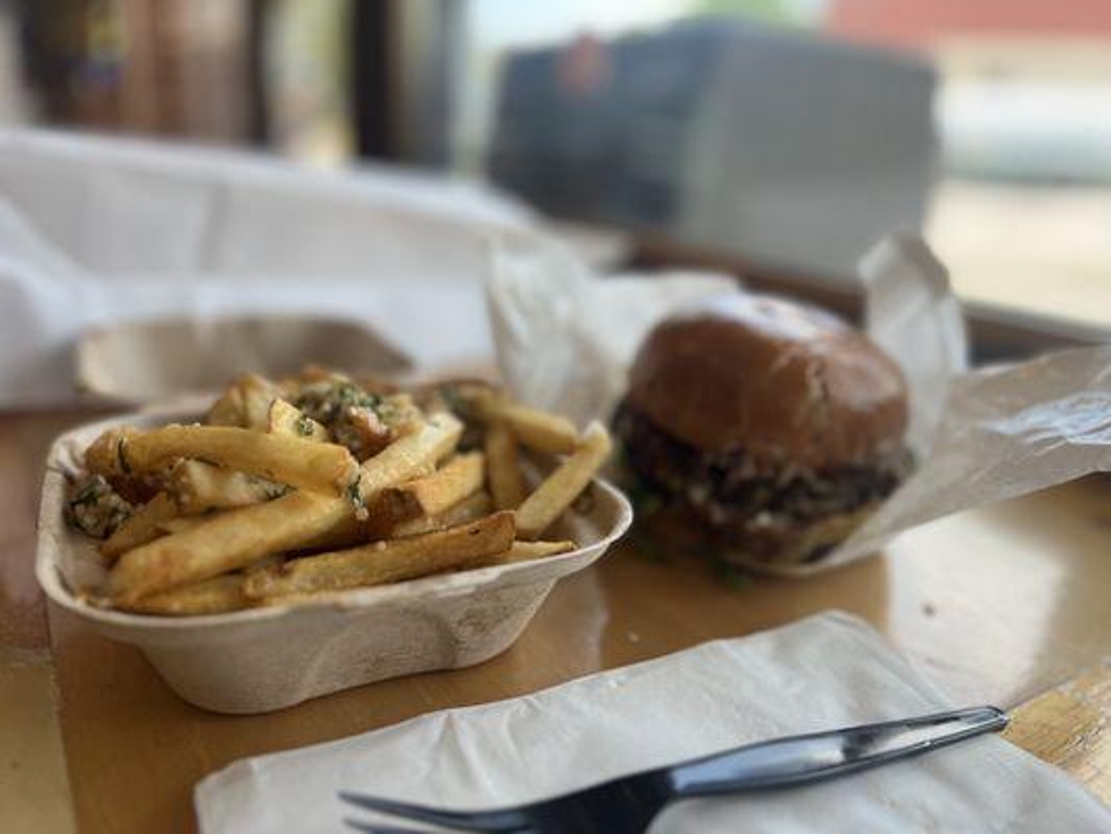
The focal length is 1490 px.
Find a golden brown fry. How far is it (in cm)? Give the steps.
Location: (274, 520)
Edge pixels: (107, 591), (461, 428)
Apparent size = √((461 − 107)² + (591 − 428)²) = 390 px
Physical size ≈ 10.4 cm
Depth = focal length × physical size ÷ apparent size = 1490 × 10.4 ÷ 390 = 39.7 cm
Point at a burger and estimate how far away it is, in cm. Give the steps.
Location: (761, 430)
Edge pixels: (615, 432), (905, 428)
Apparent size = √((905 − 615)² + (432 − 428)²) = 290 px
Physical size ≈ 10.4 cm
Depth = focal length × physical size ÷ apparent size = 1490 × 10.4 ÷ 290 = 53.4 cm
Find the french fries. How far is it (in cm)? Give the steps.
Location: (324, 497)
Edge pixels: (86, 526), (603, 459)
Apparent size = √((603 − 86)² + (526 − 459)²) = 521 px
Physical size ≈ 14.5 cm
Depth = focal length × physical size ÷ apparent size = 1490 × 14.5 ÷ 521 = 41.5 cm
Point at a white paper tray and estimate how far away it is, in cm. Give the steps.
Location: (328, 626)
Edge pixels: (40, 584), (595, 559)
Apparent size = √((595 − 40)² + (584 − 559)²) = 556 px
Physical size ≈ 15.5 cm
Depth = focal length × physical size ÷ apparent size = 1490 × 15.5 ÷ 556 = 41.5 cm
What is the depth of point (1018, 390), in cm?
52.5
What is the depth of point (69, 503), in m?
0.44
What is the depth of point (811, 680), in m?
0.44
